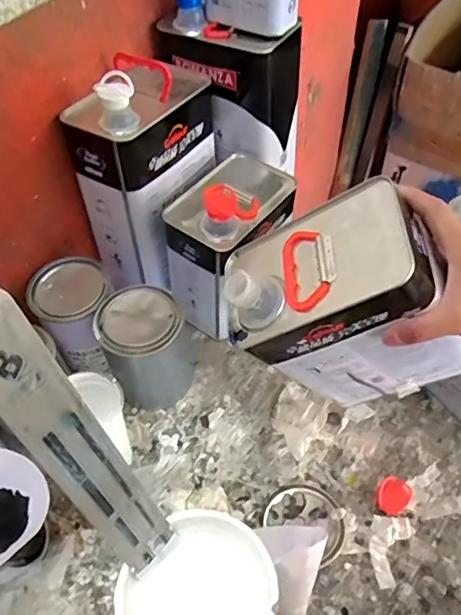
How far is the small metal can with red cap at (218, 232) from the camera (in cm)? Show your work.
Endpoints: (271, 165), (190, 323)
Actual span ≈ 24.4 cm
Apparent span = √((271 - 190)² + (323 - 165)²) = 178 px
Focal length ≈ 530 px
Depth = focal length × actual span / apparent span = 530 × 24.4 / 178 = 72.7 cm
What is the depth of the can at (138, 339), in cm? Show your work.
Endpoints: (119, 290), (174, 404)
Actual span ≈ 16.3 cm
Apparent span = √((174 - 119)² + (404 - 290)²) = 127 px
Depth = focal length × actual span / apparent span = 530 × 16.3 / 127 = 68.0 cm
